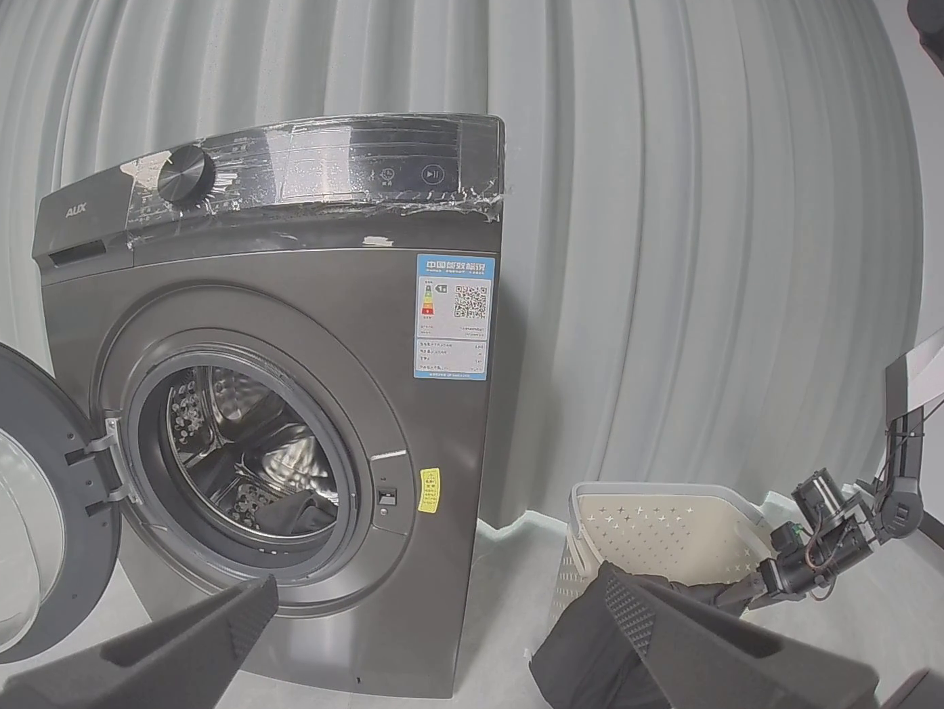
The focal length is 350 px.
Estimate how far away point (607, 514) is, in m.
0.633
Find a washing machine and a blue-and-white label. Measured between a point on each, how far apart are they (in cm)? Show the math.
Washing machine: at (313, 642), depth: about 46.5 cm
Blue-and-white label: at (454, 319), depth: about 30.3 cm
Difference in the image plane: about 49.3 cm
Depth difference = 46.5 - 30.3 = 16.2 cm
Total distance = sqrt(difference in the image plane^2 + depth difference^2) = sqrt(49.3^2 + 16.2^2) = 51.9 cm
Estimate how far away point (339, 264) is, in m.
0.290
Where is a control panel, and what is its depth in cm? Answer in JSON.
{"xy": [355, 171], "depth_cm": 25.9}
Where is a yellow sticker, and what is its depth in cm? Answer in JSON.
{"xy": [431, 487], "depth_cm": 36.1}
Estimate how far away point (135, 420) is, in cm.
35.9
